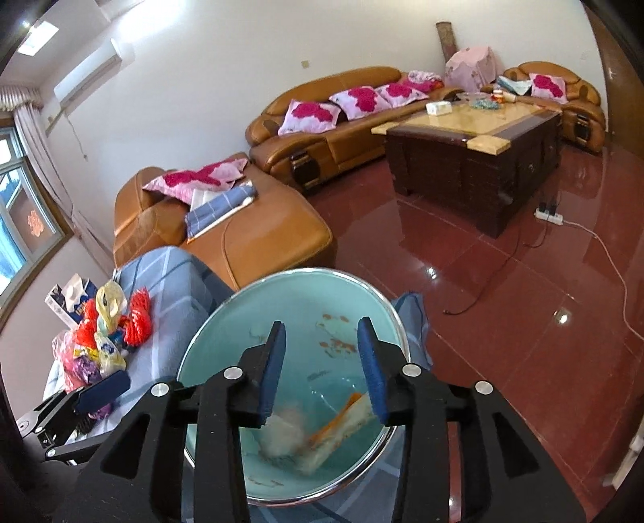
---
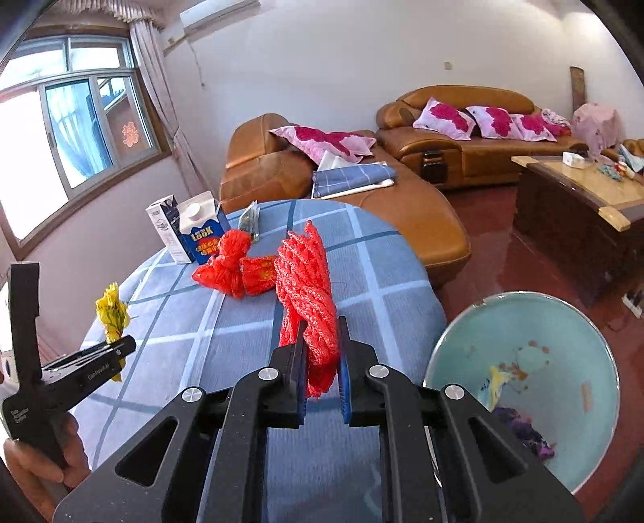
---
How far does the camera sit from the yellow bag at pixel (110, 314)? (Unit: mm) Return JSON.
{"answer_mm": 194}

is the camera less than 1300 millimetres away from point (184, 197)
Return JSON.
{"answer": false}

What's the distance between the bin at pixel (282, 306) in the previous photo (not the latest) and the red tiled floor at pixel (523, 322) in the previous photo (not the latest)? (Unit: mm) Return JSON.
{"answer_mm": 821}

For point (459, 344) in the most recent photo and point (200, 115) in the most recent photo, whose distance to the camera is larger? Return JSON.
{"answer": "point (200, 115) in the most recent photo"}

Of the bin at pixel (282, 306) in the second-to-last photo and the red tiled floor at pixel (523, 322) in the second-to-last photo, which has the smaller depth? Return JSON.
{"answer": "bin"}

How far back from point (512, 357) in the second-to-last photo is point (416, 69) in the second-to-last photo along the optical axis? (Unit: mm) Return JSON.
{"answer_mm": 1974}

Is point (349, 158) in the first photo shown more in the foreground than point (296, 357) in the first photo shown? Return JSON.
{"answer": false}

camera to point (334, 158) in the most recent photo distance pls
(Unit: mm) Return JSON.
{"answer_mm": 1265}

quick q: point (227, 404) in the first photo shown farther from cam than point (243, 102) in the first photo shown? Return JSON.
{"answer": false}

